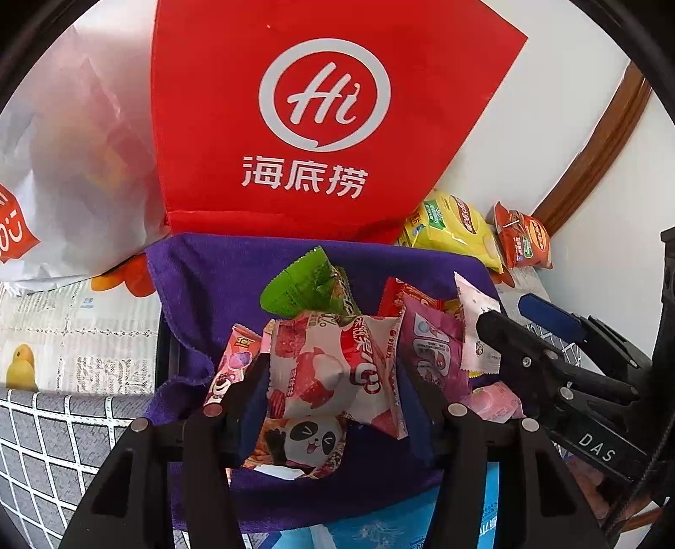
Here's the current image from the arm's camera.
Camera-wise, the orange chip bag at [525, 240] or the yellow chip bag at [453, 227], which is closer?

the yellow chip bag

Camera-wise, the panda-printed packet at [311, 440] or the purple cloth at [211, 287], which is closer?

the panda-printed packet

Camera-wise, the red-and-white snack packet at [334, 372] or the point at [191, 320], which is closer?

the red-and-white snack packet at [334, 372]

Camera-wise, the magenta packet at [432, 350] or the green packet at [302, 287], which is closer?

the magenta packet

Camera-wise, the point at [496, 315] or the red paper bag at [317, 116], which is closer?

the point at [496, 315]

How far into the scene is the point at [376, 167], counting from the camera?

about 19.1 centimeters

